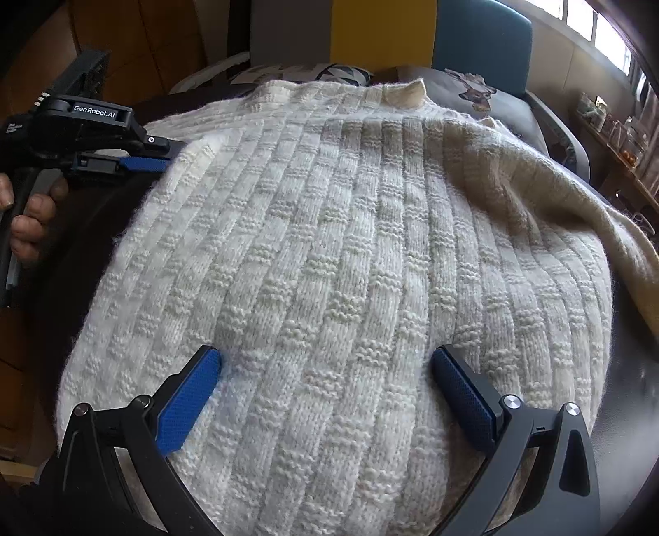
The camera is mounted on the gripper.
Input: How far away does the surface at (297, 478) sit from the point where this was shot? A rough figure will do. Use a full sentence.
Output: As far as I can tell, the surface at (297, 478) is 8 centimeters from the camera.
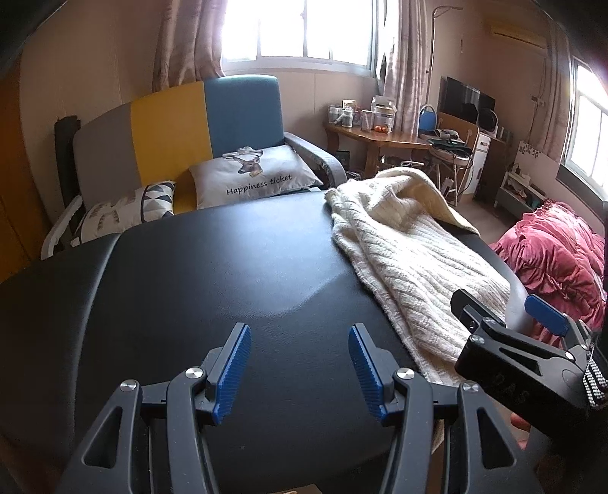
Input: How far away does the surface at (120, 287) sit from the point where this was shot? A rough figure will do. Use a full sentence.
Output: As far as I can tell, the surface at (120, 287) is 33 centimeters from the camera.
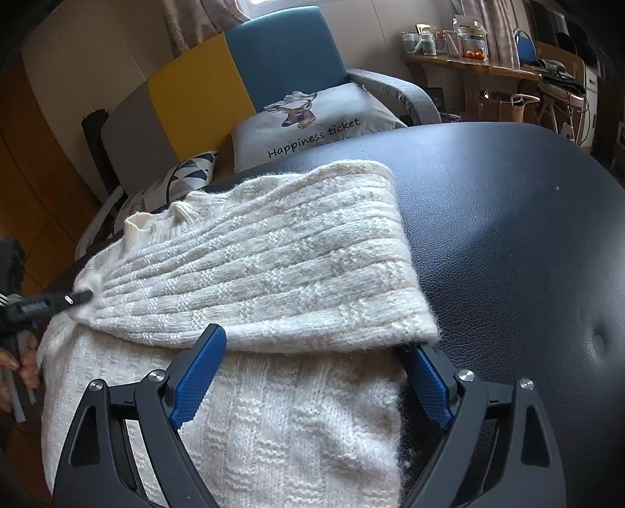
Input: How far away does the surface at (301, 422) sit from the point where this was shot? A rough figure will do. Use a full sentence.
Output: As far as I can tell, the surface at (301, 422) is 9 centimeters from the camera.
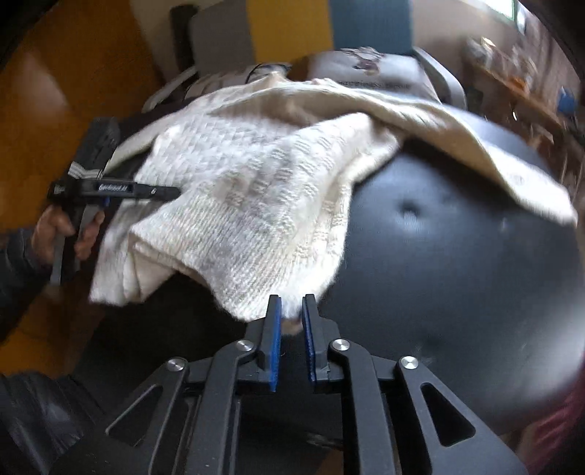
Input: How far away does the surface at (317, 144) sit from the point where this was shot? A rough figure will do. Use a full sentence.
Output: As far as I can tell, the surface at (317, 144) is 21 centimeters from the camera.
